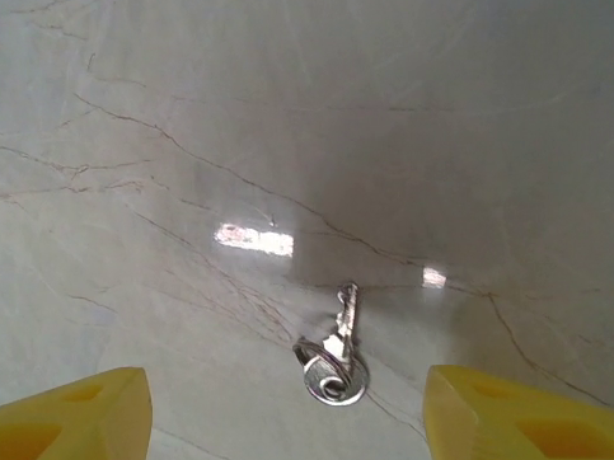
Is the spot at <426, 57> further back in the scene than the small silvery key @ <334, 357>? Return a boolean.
false
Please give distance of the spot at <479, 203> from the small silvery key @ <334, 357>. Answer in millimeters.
about 48 millimeters
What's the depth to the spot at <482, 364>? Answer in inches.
about 4.0 inches
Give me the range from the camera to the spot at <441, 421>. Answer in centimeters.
about 8.7 centimeters
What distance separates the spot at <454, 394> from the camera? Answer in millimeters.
about 81 millimeters
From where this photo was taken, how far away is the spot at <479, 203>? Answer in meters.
about 0.091 meters
